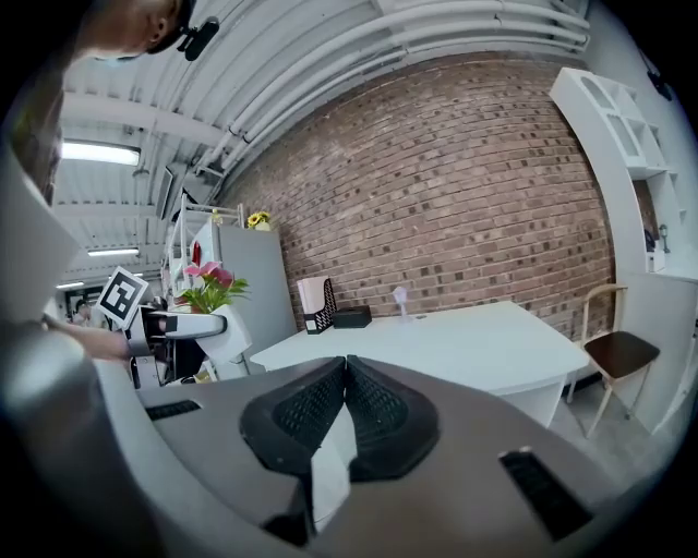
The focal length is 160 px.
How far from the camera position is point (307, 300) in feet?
3.130

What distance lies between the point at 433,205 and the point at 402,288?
49.8 cm

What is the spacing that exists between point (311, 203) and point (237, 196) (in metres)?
1.318

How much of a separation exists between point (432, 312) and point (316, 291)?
701 millimetres

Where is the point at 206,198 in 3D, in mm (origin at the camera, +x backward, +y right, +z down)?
(-1867, -2125, -1160)

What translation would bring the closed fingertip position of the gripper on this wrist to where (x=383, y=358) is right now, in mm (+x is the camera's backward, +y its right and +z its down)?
(-430, 126, 233)

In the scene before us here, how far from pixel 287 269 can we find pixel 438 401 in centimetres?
143.3

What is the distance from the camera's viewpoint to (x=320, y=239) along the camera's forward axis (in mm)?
1181

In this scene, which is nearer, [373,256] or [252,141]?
[373,256]

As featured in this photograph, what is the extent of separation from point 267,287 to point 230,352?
1.006 m

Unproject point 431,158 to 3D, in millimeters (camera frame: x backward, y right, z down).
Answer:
(-787, 481, -694)

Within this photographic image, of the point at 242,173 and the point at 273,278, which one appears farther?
the point at 242,173

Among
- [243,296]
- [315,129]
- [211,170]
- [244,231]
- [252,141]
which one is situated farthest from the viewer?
[211,170]

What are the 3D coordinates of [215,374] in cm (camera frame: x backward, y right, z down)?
(-100.6, -109.0, 79.8)

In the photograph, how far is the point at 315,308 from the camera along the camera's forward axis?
963 millimetres

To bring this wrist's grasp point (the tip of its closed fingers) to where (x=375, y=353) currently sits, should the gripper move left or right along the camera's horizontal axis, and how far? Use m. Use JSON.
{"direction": "right", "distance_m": 0.106}

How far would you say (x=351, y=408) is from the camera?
9.3 cm

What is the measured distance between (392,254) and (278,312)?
0.886 m

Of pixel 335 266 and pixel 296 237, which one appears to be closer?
pixel 335 266

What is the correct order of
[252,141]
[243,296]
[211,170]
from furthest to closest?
1. [211,170]
2. [252,141]
3. [243,296]

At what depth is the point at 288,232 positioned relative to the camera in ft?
4.350

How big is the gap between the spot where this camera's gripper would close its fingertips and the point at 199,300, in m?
0.229

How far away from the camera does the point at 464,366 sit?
369 mm

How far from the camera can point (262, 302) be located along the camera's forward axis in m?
1.038

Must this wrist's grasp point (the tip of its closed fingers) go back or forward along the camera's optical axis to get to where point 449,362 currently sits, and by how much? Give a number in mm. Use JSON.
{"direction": "forward", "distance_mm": 304}

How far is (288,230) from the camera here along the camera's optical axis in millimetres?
1324

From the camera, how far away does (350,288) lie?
43.43 inches
